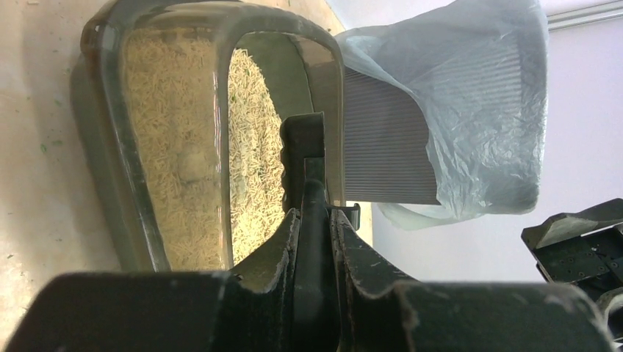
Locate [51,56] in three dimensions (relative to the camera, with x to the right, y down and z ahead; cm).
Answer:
(-15.8, -7.1, 18.7)

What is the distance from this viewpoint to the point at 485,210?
1.262ft

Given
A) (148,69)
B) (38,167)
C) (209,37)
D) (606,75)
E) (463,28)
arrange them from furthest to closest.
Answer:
(606,75) > (463,28) > (148,69) > (38,167) > (209,37)

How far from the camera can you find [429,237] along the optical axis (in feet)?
2.83

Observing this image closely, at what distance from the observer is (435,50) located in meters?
0.35

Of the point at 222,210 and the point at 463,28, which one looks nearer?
the point at 222,210

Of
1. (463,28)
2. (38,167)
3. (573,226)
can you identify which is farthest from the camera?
(463,28)

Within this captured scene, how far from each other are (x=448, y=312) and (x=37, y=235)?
22.3 cm

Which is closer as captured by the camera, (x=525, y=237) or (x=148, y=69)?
(x=148, y=69)

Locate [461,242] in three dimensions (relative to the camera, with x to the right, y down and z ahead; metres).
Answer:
(0.381, 0.175, 0.831)

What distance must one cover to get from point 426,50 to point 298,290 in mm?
339

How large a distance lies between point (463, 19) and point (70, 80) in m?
0.36

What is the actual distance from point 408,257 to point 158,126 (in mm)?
799

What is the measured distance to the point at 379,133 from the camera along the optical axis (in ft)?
1.28

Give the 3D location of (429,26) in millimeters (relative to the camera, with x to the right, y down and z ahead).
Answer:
(130, -174, 364)

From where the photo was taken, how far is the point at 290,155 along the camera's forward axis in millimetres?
185

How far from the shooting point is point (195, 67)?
0.17m

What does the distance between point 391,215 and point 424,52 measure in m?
0.23

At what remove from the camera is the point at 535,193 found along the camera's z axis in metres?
0.36

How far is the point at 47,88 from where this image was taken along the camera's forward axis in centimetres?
18.4

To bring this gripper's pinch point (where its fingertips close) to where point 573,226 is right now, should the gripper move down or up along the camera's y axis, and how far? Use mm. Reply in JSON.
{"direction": "down", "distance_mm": 28}

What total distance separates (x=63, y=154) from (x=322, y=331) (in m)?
0.20

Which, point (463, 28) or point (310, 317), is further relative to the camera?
point (463, 28)

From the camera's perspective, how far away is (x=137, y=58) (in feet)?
0.66

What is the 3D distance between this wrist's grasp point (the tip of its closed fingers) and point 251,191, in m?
0.20

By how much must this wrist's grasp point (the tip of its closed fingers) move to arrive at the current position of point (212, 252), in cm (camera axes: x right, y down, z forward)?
(-6.1, 2.6, 3.6)

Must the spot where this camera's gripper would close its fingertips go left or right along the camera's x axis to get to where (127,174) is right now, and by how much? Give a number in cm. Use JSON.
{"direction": "left", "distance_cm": 9.6}
